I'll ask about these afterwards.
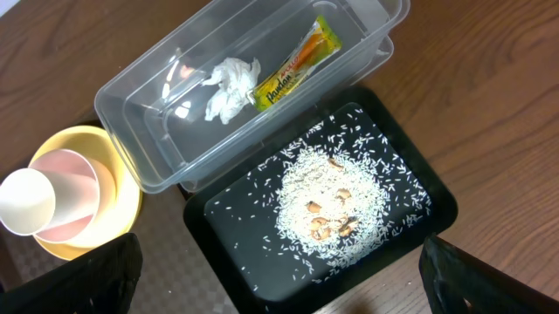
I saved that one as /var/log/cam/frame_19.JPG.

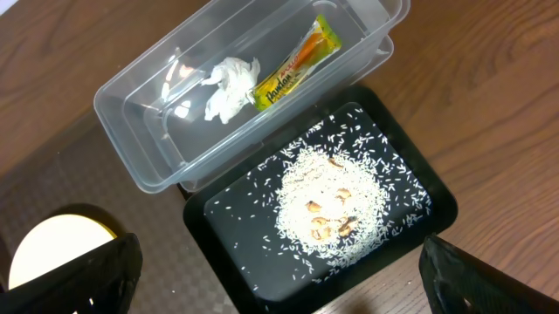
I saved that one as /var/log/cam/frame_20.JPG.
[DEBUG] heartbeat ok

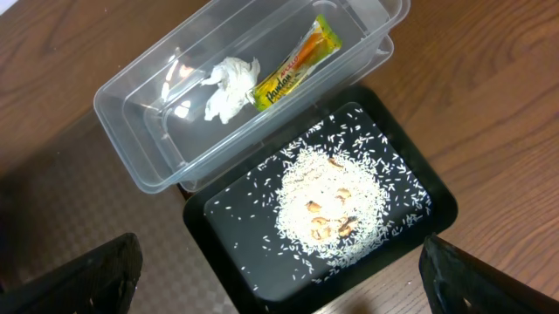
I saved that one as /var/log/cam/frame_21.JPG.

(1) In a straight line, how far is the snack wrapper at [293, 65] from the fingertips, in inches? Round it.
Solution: About 11in straight-line.
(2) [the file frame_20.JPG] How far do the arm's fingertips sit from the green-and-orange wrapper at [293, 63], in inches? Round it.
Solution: Distance is 11in.
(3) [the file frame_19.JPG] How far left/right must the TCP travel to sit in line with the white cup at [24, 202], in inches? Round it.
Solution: About 12in left, I think.
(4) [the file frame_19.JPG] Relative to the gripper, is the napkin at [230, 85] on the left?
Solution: Yes
